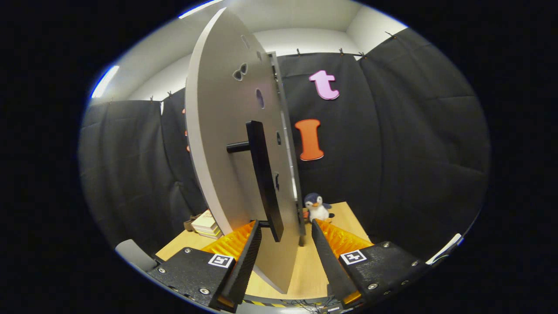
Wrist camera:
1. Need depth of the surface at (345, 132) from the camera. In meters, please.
That's 0.850m.
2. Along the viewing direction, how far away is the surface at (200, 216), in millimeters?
Estimated at 743mm.
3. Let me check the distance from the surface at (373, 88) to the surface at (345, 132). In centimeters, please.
It's about 48.4cm.
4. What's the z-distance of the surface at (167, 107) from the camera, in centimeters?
The camera is 90.6cm from the surface at (167, 107).
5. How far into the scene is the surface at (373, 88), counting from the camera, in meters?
Depth: 0.753m.
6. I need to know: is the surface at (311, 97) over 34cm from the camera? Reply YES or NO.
YES
